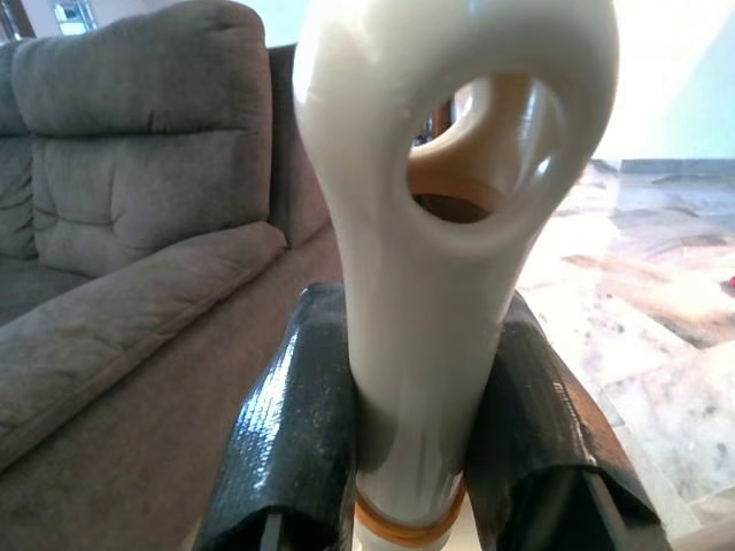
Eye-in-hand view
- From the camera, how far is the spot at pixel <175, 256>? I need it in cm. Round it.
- 80 centimetres
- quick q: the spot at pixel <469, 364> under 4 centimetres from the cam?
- no
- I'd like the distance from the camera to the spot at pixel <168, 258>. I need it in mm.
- 801 millimetres
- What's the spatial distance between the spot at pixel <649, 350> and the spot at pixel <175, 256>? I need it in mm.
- 1168 millimetres
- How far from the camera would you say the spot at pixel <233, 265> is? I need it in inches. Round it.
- 32 inches
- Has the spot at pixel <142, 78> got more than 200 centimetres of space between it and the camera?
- no
